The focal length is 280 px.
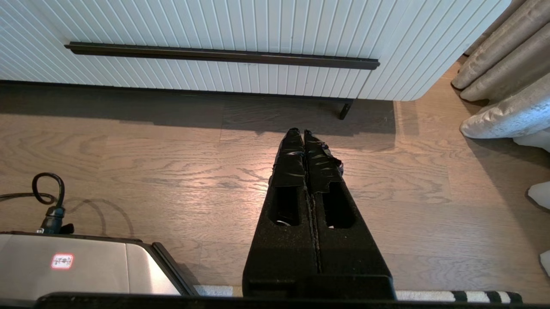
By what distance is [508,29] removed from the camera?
0.633 m

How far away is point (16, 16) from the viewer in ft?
1.577

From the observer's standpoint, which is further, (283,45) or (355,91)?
(355,91)

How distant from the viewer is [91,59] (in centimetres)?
57.6

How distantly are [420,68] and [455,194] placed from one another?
0.361 m

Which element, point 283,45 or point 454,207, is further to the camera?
point 454,207

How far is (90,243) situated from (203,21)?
1.312 ft

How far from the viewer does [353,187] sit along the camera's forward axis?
2.335ft

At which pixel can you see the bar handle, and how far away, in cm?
(221, 55), 52.9 cm

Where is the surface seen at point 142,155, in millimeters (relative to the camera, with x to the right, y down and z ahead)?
(-359, -2, 738)

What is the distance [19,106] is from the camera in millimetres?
788

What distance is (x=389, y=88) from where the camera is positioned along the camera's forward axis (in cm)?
61.4

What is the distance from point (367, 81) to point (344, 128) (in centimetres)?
19.5

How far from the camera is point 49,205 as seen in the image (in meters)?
0.688

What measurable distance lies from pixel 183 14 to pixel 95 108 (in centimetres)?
49.9

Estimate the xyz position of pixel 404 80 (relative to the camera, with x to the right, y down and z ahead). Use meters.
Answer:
(0.271, -0.160, 0.583)

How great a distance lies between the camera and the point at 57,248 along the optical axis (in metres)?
0.418

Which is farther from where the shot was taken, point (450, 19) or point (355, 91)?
point (355, 91)
